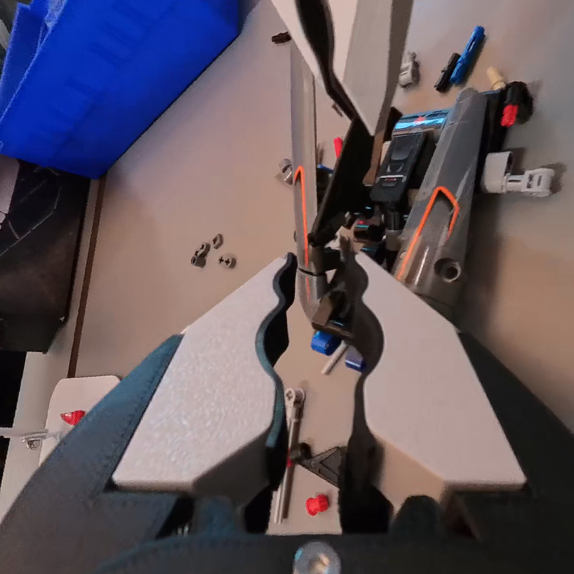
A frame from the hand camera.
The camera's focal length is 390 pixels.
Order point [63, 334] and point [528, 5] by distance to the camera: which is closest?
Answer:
point [528, 5]
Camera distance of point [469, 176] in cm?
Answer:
approximately 13.7 centimetres
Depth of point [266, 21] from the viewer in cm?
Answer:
approximately 29.7 centimetres
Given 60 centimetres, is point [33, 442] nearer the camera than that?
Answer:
yes
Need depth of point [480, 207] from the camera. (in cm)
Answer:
approximately 15.2 centimetres
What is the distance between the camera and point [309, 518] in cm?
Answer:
approximately 17.7 centimetres
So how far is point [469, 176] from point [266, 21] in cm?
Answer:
approximately 23.8 centimetres
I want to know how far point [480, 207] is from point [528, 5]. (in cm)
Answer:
approximately 8.7 centimetres
